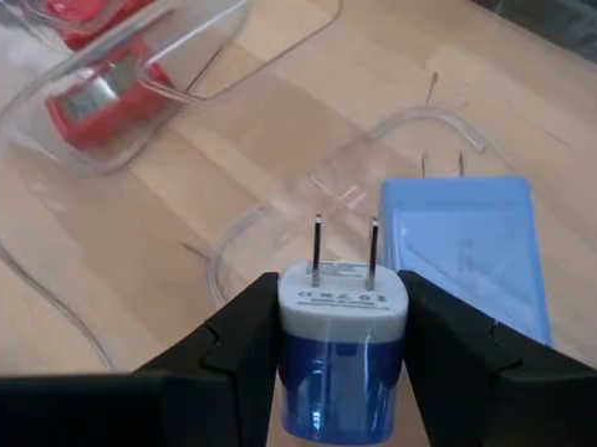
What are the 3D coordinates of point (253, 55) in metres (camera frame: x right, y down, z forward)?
(-0.026, -0.097, 0.231)

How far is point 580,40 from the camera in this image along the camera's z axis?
19.6 cm

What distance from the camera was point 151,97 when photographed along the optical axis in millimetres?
223

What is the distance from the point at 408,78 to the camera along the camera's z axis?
212 millimetres

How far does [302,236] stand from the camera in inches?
7.60

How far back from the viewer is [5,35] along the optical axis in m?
0.264

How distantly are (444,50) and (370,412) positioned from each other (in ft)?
0.637

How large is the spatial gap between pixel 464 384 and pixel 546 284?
12.8 cm

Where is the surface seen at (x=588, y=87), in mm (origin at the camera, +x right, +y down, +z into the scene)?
(142, -67, 194)

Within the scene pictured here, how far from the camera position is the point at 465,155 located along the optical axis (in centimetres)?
19.3

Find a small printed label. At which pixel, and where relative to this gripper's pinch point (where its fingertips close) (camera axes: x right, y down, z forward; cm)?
[338,268], offset (-0.2, -0.6, -0.3)

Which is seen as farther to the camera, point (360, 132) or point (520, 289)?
point (360, 132)

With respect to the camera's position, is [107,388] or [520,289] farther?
[520,289]

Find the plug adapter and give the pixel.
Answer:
(341, 335)

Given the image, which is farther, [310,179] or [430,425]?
[310,179]

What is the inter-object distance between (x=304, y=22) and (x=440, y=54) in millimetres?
80

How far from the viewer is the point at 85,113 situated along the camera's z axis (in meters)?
0.218

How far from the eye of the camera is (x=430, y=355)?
3.17 inches

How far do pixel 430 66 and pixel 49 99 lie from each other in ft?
0.688
